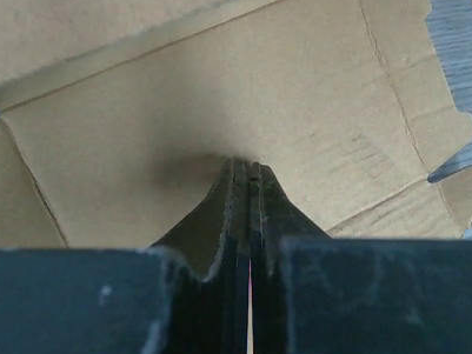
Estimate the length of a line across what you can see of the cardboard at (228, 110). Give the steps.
Actual size ~ 15.5 cm
Opposite edges: (1, 118), (452, 104)
Size in pixels = sqrt((452 - 1)**2 + (118 - 104)**2) = 451 px
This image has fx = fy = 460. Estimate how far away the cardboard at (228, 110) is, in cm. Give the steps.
Depth = focal length * actual size / size in pixels = 460 * 15.5 / 451 = 15.8 cm
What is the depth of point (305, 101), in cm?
16.0
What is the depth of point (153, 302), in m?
0.03
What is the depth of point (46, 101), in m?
0.14
